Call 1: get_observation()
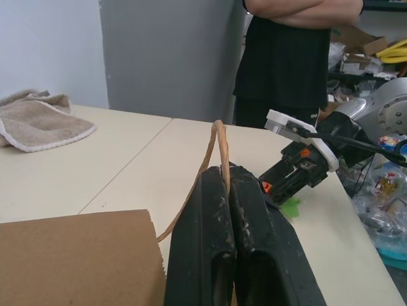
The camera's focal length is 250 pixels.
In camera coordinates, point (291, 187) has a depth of 319 mm.
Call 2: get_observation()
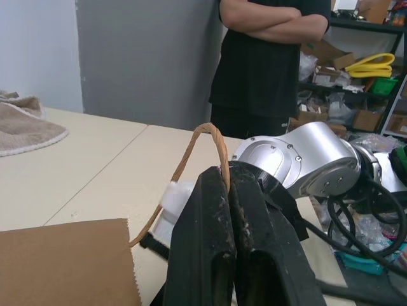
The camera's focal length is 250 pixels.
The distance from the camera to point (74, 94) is 886 mm.
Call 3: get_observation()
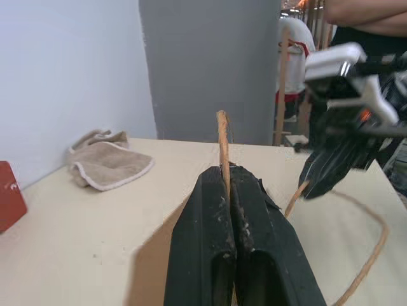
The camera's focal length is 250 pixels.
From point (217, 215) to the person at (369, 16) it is 925 mm.
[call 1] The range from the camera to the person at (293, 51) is 865 mm.
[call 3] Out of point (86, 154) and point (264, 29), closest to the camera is point (86, 154).
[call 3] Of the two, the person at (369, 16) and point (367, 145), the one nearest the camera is point (367, 145).
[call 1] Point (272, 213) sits 67 mm from the camera.
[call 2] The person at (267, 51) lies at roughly 856 mm from the camera.
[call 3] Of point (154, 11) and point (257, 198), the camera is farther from point (154, 11).
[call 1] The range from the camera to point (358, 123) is 313 mm.
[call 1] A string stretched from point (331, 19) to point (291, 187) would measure 749 mm.
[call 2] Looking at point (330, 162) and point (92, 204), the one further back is point (92, 204).
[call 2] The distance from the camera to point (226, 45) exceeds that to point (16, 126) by 359 mm.
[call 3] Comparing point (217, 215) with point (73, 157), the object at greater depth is point (73, 157).
